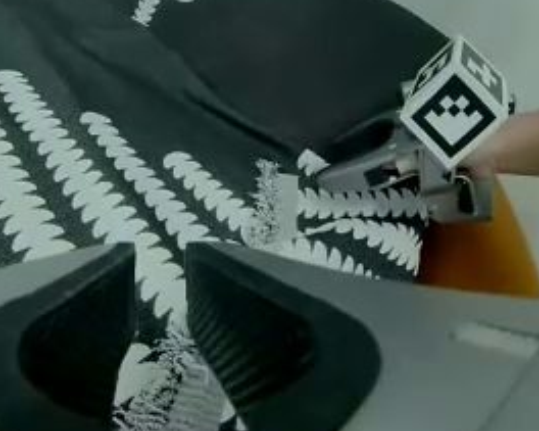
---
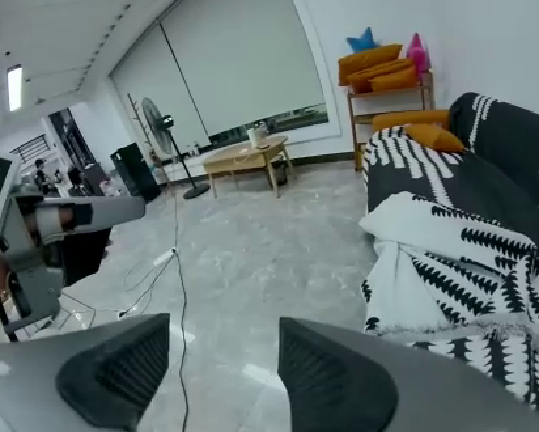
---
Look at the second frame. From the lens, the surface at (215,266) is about 1182 mm away.
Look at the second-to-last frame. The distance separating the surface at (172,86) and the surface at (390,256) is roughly 375 mm.
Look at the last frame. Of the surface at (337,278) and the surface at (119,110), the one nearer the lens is the surface at (337,278).
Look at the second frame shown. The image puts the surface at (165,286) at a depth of 1103 mm.
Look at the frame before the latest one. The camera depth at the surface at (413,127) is 271 mm.
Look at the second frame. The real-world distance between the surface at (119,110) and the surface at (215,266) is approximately 3583 mm.
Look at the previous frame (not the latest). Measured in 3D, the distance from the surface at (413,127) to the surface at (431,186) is 64 mm.
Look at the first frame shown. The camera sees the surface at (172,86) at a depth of 438 mm.
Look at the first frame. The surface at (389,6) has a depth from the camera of 416 mm.
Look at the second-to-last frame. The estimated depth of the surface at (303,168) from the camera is 482 mm.
